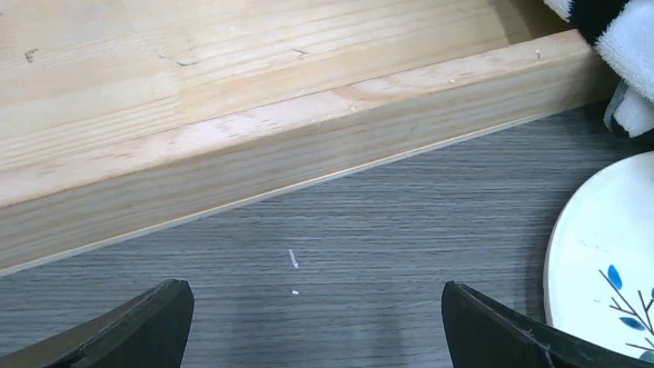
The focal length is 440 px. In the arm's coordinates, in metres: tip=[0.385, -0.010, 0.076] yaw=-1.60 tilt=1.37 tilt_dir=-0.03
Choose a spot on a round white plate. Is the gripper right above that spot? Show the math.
Round white plate: at (604, 250)
Where the gripper would land: (313, 340)
Offset right in the image ~ 0.148 m
Offset up in the image ~ 0.044 m
Image right, in the arm's axes = (cos(yaw), sin(yaw)) = (cos(-1.60), sin(-1.60)) = (-0.029, -1.000)
Image up, in the arm's axes = (-sin(yaw), cos(yaw)) = (1.000, -0.029)
Move = offset right * image right + offset up * image up = 0.148 * (-0.029, -1.000) + 0.044 * (1.000, -0.029) = (0.040, -0.149) m
Target = tip + move = (0.385, -0.010) + (0.040, -0.149) = (0.425, -0.159) m
Distance to move = sqrt(0.040**2 + (-0.149)**2) = 0.154 m
Lined up (within 0.02 m)? 0.154 >= 0.02, so no
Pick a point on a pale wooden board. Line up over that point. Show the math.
Pale wooden board: at (249, 71)
Where the gripper would land: (313, 340)
Offset right in the image ~ -0.041 m
Offset up in the image ~ 0.158 m
Image right, in the arm's axes = (cos(yaw), sin(yaw)) = (cos(-1.60), sin(-1.60)) = (-0.029, -1.000)
Image up, in the arm's axes = (-sin(yaw), cos(yaw)) = (1.000, -0.029)
Move = offset right * image right + offset up * image up = -0.041 * (-0.029, -1.000) + 0.158 * (1.000, -0.029) = (0.159, 0.036) m
Target = tip + move = (0.385, -0.010) + (0.159, 0.036) = (0.544, 0.026) m
Distance to move = sqrt(0.159**2 + 0.036**2) = 0.163 m
Lined up before the move (within 0.02 m)? 0.163 >= 0.02, so no
